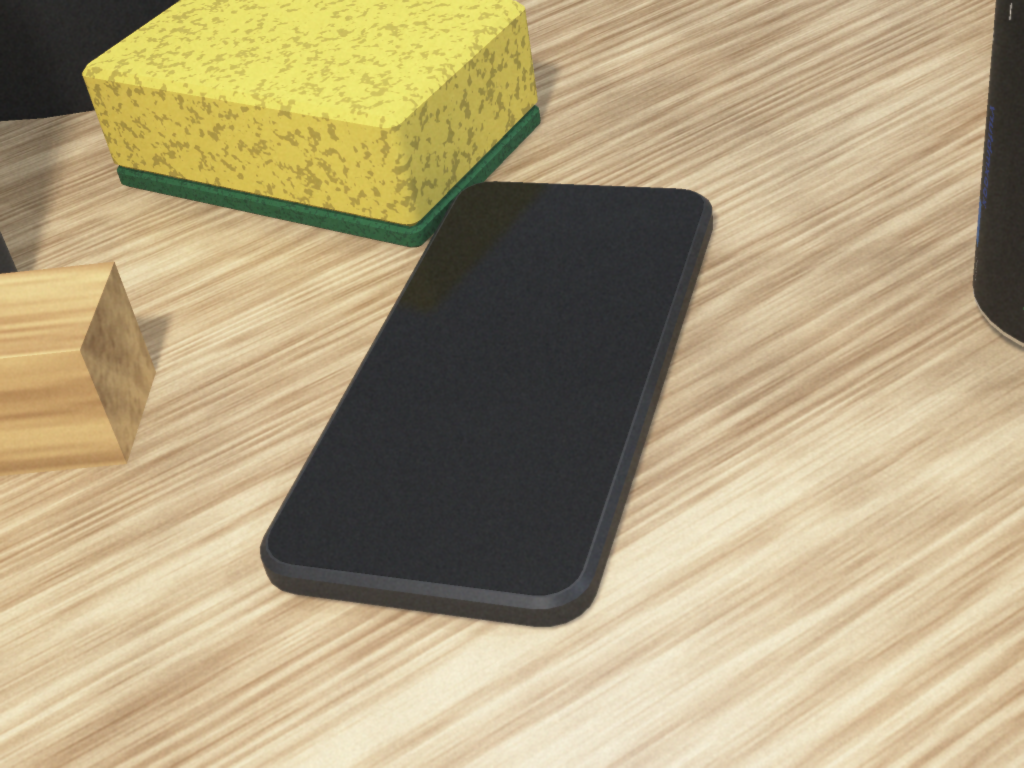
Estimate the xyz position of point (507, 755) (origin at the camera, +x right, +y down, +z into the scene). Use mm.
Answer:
(-1, 64, 249)

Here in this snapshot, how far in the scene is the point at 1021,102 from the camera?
0.277 m

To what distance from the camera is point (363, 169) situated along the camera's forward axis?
365 mm

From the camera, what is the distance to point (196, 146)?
0.392 meters

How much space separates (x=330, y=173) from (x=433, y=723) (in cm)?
16.6

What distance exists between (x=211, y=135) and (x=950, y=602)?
0.229 metres

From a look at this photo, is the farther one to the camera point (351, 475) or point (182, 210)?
point (182, 210)

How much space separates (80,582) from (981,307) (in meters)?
0.201

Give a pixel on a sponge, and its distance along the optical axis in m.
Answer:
(320,107), 0.361 m

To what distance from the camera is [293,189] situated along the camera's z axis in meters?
0.383

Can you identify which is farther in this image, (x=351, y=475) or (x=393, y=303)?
(x=393, y=303)

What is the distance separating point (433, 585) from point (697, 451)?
2.60 inches

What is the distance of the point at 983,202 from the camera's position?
304 mm

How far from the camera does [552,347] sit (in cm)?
32.2

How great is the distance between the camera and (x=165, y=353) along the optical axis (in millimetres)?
354

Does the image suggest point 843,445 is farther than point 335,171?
No

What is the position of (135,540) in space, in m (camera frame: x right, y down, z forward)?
(-0.079, 0.033, 0.304)

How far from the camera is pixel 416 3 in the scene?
1.314ft
